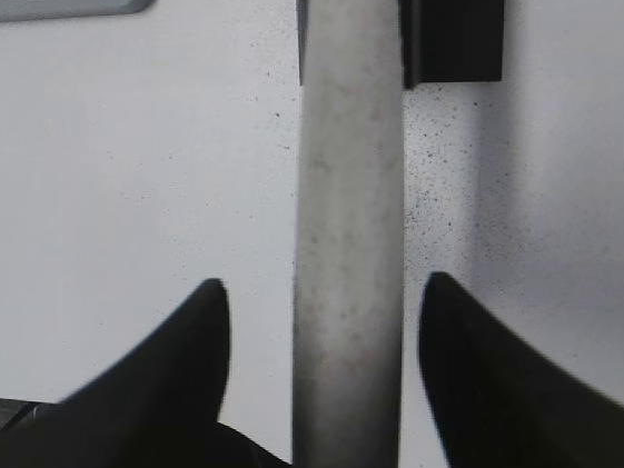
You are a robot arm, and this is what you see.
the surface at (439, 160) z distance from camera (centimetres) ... 21.9
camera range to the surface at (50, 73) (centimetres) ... 24.5
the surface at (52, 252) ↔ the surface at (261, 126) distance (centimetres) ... 12.4
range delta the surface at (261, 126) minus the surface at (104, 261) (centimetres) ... -3.5
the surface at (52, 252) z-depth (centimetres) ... 27.1
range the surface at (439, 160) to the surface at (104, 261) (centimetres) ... 16.4
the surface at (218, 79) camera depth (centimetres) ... 22.9
